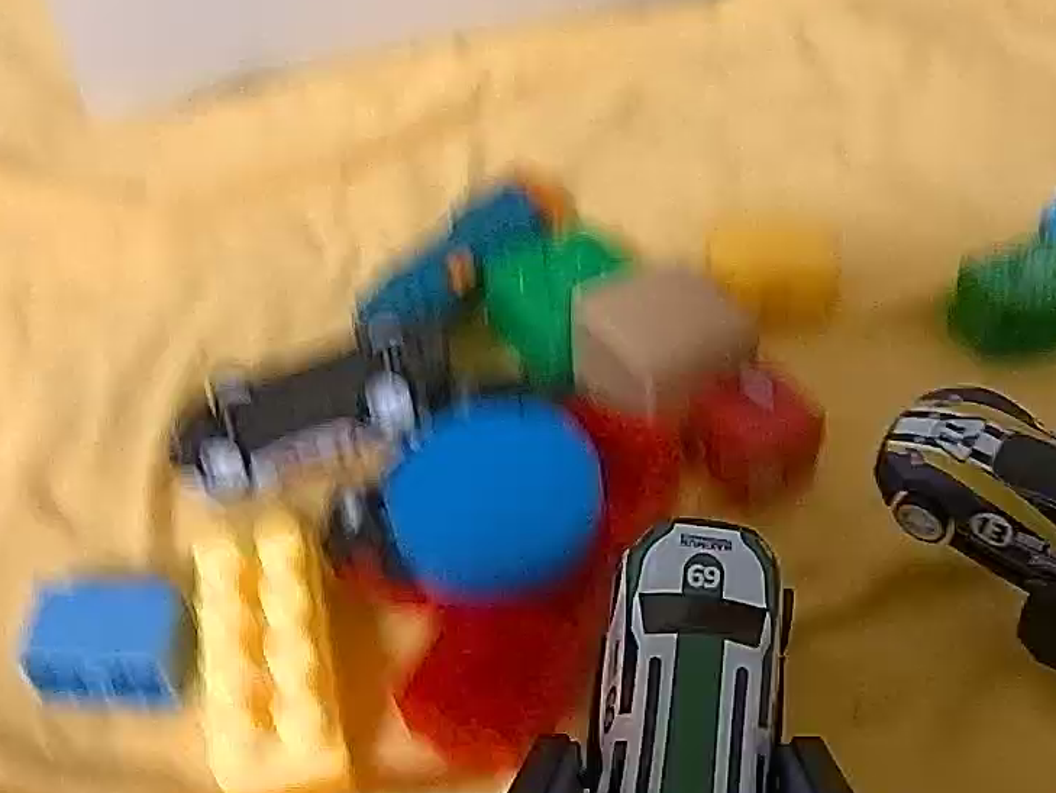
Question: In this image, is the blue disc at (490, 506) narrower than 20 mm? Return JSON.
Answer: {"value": false}

